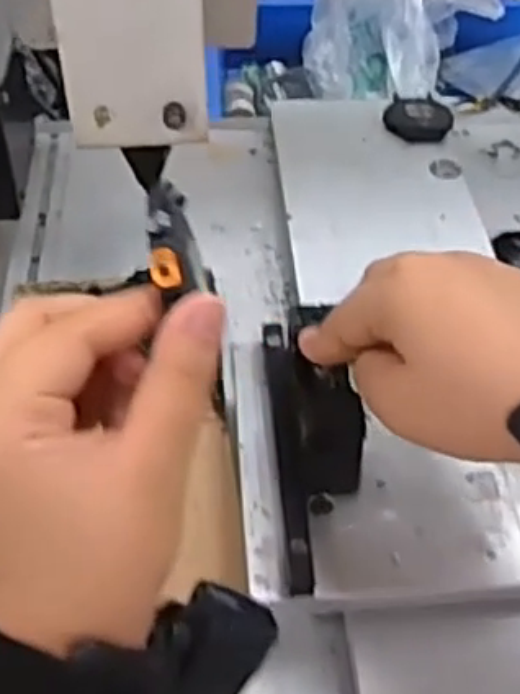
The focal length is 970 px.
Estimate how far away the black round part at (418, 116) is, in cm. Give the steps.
Edges: (382, 118), (454, 119)
Actual size ≈ 5.0 cm
Size in pixels = √((454 − 382)² + (119 − 118)²) = 72 px
Depth = focal length × actual size ÷ size in pixels = 970 × 5.0 ÷ 72 = 67.4 cm
